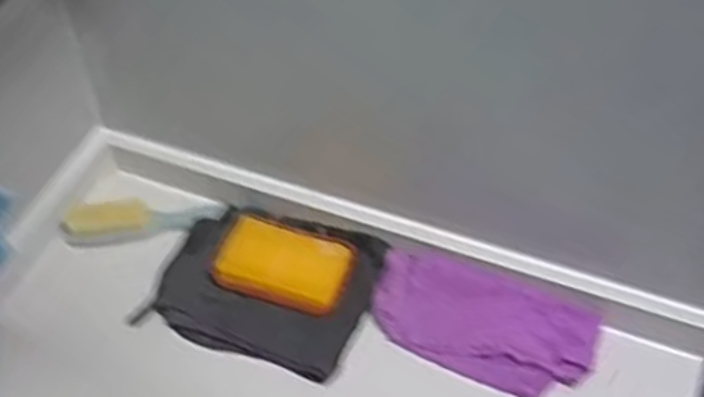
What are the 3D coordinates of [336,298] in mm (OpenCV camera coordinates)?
(-14, 87, 785)

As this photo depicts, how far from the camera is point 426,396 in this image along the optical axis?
0.74 meters

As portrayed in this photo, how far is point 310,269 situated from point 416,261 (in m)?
0.09

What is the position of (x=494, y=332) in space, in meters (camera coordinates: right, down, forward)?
(0.117, 0.111, 0.762)

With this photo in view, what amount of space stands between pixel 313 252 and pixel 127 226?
7.65 inches

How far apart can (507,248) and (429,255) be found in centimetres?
6.7

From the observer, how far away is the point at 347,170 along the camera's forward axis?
79.6 cm

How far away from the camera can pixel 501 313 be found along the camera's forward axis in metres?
0.77

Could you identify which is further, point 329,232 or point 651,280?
point 329,232

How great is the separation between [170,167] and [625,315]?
43.9cm

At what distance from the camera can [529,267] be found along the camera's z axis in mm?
770

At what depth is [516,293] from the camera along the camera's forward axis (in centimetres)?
77.6

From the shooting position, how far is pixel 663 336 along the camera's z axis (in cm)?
75.1

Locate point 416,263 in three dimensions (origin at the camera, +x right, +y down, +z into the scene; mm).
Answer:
(55, 57, 800)

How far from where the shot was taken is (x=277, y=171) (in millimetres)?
859

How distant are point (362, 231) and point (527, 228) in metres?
0.15

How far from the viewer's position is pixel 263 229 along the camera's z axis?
0.82 m

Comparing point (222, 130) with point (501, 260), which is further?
point (222, 130)

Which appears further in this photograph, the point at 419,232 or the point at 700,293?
the point at 419,232

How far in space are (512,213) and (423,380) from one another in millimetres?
155

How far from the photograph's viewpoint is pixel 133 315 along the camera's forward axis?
79.0 cm
